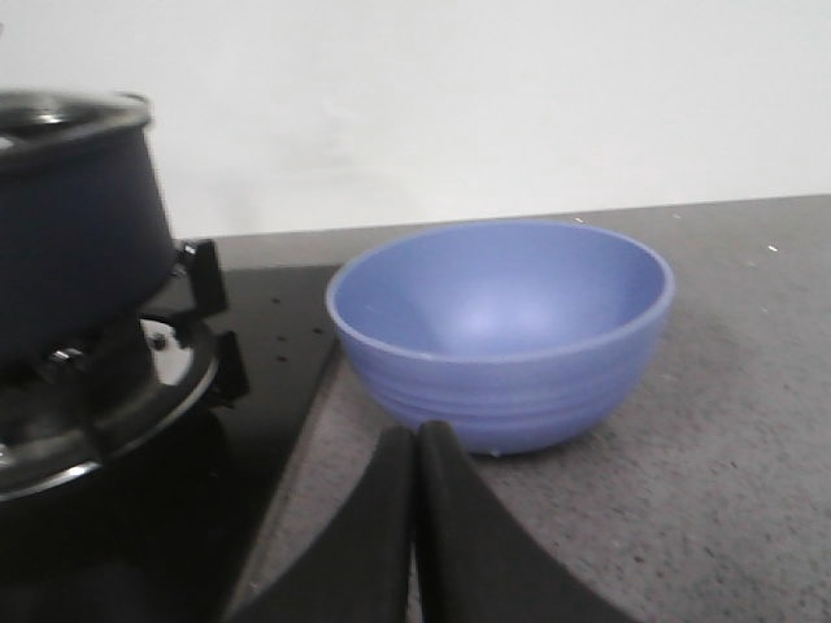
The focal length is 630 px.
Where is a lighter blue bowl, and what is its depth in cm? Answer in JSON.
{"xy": [500, 332], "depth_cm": 34.6}
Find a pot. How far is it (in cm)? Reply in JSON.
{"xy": [73, 227], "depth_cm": 26.8}
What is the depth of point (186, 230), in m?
0.614
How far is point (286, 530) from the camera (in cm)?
25.4
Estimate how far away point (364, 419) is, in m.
0.315
